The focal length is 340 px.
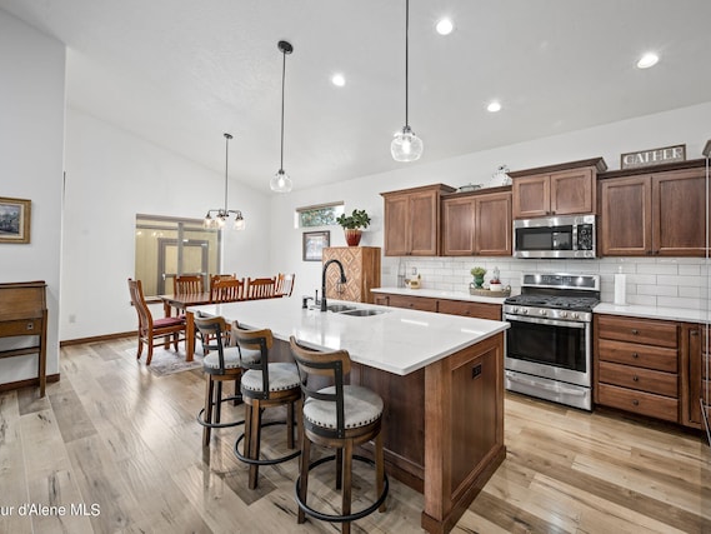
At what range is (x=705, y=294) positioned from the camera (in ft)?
9.20

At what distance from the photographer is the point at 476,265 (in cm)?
439

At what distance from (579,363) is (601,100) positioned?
241 cm

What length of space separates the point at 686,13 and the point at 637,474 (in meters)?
3.00

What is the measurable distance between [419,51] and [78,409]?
4.35 m

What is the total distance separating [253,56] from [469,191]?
2.80 meters

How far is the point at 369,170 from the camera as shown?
5605mm

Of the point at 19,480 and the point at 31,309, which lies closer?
the point at 19,480

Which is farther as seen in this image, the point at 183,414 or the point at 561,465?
the point at 183,414

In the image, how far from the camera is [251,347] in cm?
191

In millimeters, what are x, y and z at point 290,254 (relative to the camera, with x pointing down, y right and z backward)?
(-264, -1360, -7331)

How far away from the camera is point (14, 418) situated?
303 cm

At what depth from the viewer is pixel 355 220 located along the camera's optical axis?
5.45m

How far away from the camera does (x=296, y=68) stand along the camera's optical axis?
3.56m

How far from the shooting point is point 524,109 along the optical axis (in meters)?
3.40

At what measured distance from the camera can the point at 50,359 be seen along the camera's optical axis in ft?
12.8

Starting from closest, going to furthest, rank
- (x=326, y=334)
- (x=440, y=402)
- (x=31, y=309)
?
(x=440, y=402)
(x=326, y=334)
(x=31, y=309)

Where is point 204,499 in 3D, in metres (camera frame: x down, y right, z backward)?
(1.30, -0.84, -1.95)

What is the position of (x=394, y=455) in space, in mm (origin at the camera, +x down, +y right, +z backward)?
(1161, 243, -2096)

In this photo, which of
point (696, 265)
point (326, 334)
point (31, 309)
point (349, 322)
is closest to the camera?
point (326, 334)

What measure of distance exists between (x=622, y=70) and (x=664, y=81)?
0.39 metres

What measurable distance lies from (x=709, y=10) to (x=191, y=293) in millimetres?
6171

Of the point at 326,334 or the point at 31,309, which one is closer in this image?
the point at 326,334
